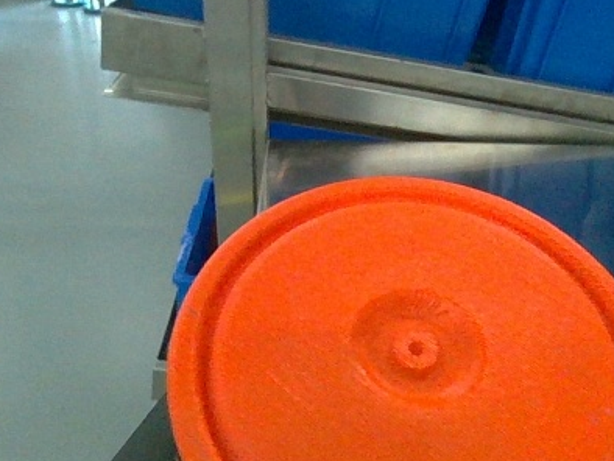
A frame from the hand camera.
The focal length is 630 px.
### What distance separates the capacitor at column 419, row 376 from the camera? I need it in millimeters. Digits only.
65

### Estimate, in the real 3D scene, the distance from the capacitor at column 419, row 376 to point column 474, row 265. I need it in millimeters. Digits only.
14

### which of point column 443, row 36 and point column 326, row 276 does the camera see from farther away
point column 443, row 36

### How far does point column 474, row 265 lie from the point of view of this shot? I need it in millimeters. Digits only.
69

### In this picture, how far from the camera is point column 172, row 67? I need it in millimeters. Digits only.
732

### Quick one: depth of point column 505, row 27? I need it in millimeters. Digits only.
824

### Is it the case that point column 571, row 39 is closer to the camera than point column 309, row 385?
no

